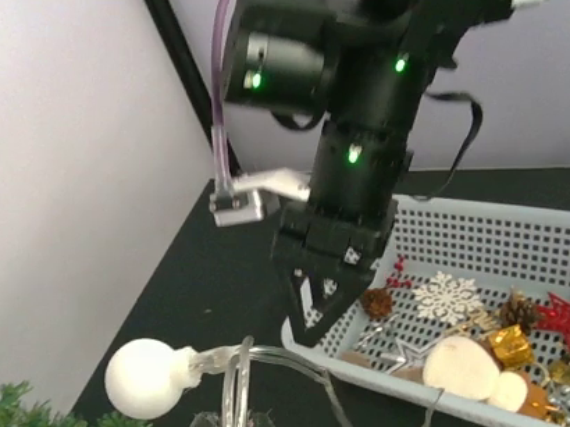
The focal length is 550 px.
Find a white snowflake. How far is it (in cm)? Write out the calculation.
Location: (445, 298)
Opposite edges: (413, 290), (480, 307)
Span in pixels = sqrt((480 - 413)^2 + (307 - 290)^2) = 69 px
Physical span ≈ 8.4 cm
Distance from the camera = focal length * physical span / span in pixels = 550 * 8.4 / 69 = 67.0 cm
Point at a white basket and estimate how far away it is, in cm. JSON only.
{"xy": [541, 252], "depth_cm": 62.9}
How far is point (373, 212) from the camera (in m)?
0.353
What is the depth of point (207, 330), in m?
0.808
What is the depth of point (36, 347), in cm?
73.4
